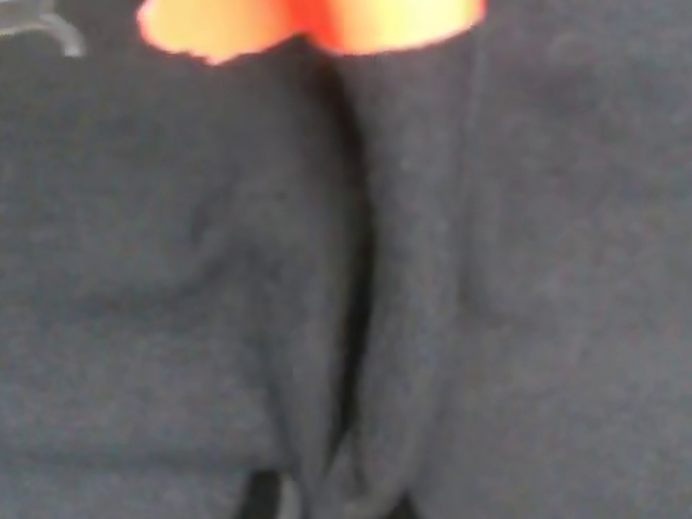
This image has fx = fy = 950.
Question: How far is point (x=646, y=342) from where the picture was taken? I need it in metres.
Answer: Roughly 0.137 metres from the viewpoint.

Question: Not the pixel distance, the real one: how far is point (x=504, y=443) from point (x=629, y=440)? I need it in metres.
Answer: My estimate is 0.017 metres.

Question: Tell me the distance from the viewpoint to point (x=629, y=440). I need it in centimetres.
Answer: Point (x=629, y=440) sits about 13.7 centimetres away.

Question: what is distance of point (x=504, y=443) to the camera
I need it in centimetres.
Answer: Somewhere near 13.5 centimetres.

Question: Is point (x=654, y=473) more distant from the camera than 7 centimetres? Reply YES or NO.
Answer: YES

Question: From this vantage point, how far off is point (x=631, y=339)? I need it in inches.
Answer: It's 5.4 inches away.

